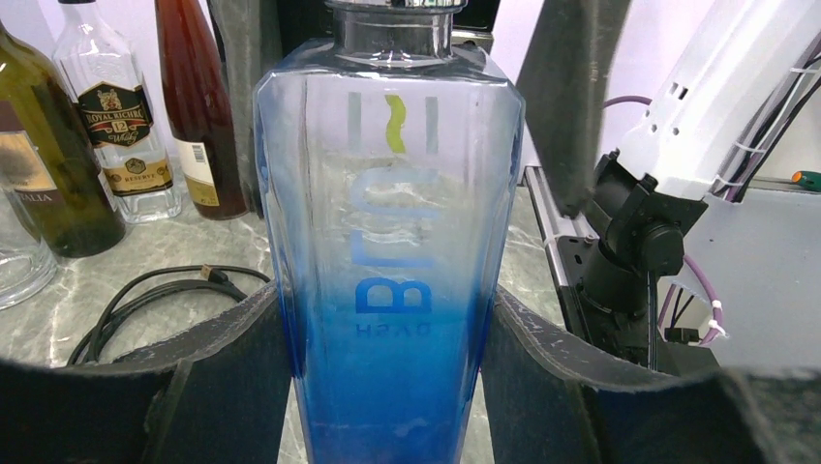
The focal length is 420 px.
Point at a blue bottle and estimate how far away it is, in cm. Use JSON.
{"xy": [387, 242], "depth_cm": 10.2}
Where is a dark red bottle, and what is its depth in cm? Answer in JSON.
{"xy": [198, 105], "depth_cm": 43.2}
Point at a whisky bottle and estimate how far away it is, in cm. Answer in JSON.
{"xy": [115, 126], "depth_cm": 42.8}
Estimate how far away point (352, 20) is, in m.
0.091
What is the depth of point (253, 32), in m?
0.104
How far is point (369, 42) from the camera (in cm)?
9.2
